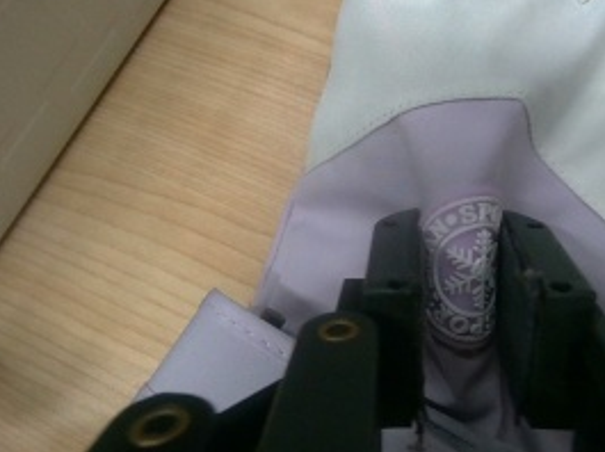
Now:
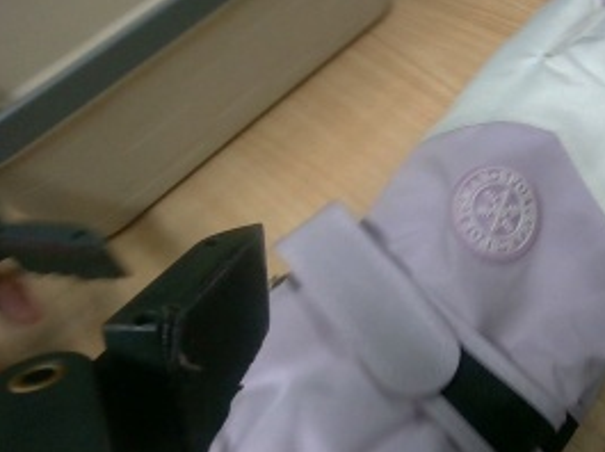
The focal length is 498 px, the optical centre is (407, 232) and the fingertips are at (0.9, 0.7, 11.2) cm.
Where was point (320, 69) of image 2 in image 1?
[132, 54]
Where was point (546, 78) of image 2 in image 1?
[473, 3]
